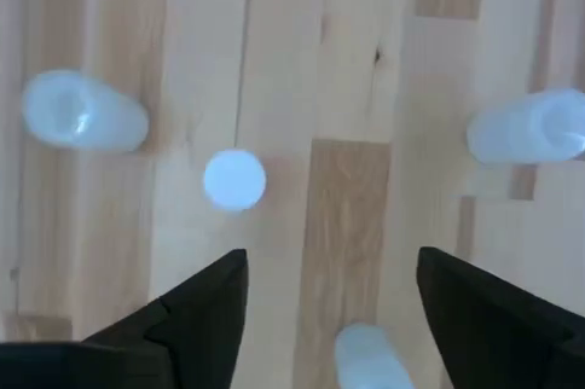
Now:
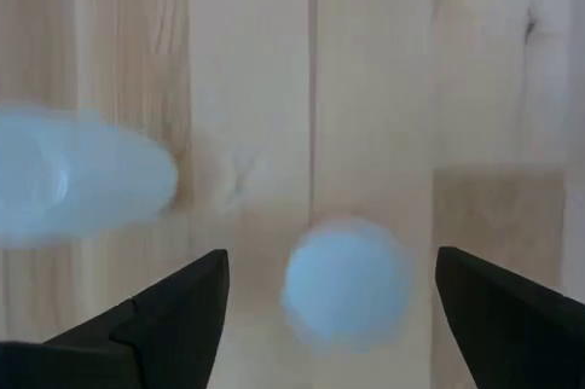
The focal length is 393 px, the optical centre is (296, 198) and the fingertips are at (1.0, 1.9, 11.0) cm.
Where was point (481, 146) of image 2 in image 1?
[342, 127]
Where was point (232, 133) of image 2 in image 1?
[187, 100]
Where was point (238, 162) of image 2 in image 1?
[190, 119]
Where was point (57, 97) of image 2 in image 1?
[68, 61]
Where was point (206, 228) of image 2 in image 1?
[165, 164]
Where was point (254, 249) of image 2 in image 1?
[196, 180]
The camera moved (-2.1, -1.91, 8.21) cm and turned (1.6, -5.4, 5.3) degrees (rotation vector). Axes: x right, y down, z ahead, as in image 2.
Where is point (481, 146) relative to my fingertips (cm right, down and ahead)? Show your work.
Match in image 1: (342, 127)
Lens distortion: small
With the camera's turn undone = (342, 127) rotated by (-1.6, 5.4, -5.3) degrees = (373, 132)
Shift in x = 373 - 481 = -108 px
Pixels from centre = 373 - 296 = 77 px
Depth = (focal length * move right - pixels from centre * move ahead) / shift = (393 * (-2.1) - 77 * 8.21) / (-108) = (-825.3 - 632.17) / (-108) = -1457.47 / (-108) = 13.5 cm
Right of the camera = (x - centre x) * depth / focal length = (481 - 296) * 13.5 / 393 = 6.4 cm
Down from the camera = (y - centre y) * depth / focal length = (146 - 198) * 13.5 / 393 = -1.8 cm
Offset = (right, down, depth) - fingertips = (6.4, -1.8, 13.5) - (1.0, 1.9, 11.0) = (5.4, -3.7, 2.5) cm
Would the fingertips close on that exact spot? no
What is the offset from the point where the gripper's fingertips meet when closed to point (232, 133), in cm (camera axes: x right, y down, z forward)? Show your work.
Match in image 1: (187, 100)
Lens distortion: small
With the camera's turn undone = (187, 100) rotated by (-1.6, 5.4, -5.3) degrees = (219, 122)
Shift in x = 219 - 232 = -13 px
Pixels from centre = 219 - 296 = -77 px
Depth = (focal length * move right - pixels from centre * move ahead) / shift = (393 * (-2.1) - (-77) * 8.21) / (-13) = (-825.3 - (-632.17)) / (-13) = -193.13 / (-13) = 14.9 cm
Right of the camera = (x - centre x) * depth / focal length = (232 - 296) * 14.9 / 393 = -2.4 cm
Down from the camera = (y - centre y) * depth / focal length = (133 - 198) * 14.9 / 393 = -2.5 cm
Offset = (right, down, depth) - fingertips = (-2.4, -2.5, 14.9) - (1.0, 1.9, 11.0) = (-3.4, -4.4, 3.9) cm
Would the fingertips close on that exact spot? no
